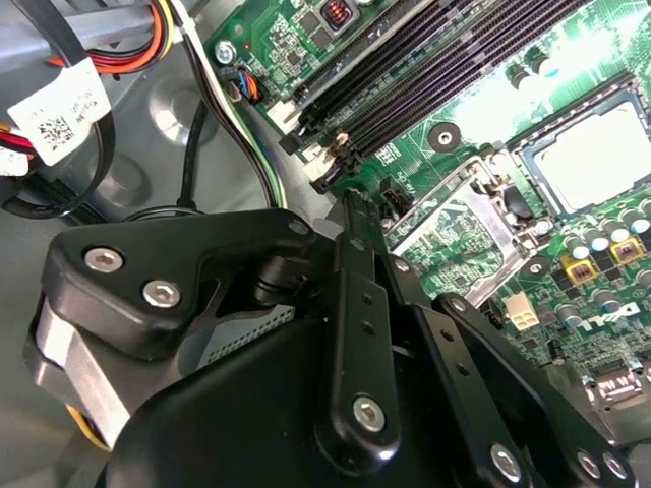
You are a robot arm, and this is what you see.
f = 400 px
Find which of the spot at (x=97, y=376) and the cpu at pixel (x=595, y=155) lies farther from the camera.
the cpu at pixel (x=595, y=155)
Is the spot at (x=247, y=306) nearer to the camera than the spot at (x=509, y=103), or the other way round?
the spot at (x=247, y=306)
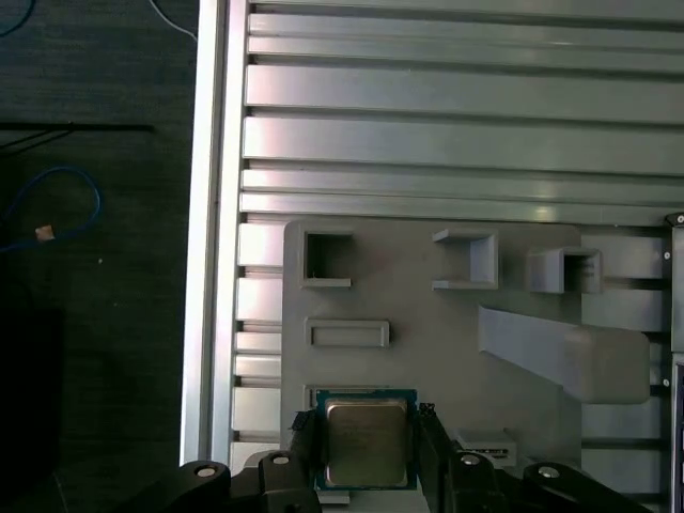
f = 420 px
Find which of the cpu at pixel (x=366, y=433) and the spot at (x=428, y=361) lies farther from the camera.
the spot at (x=428, y=361)
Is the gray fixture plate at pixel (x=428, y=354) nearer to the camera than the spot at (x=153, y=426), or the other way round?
the gray fixture plate at pixel (x=428, y=354)
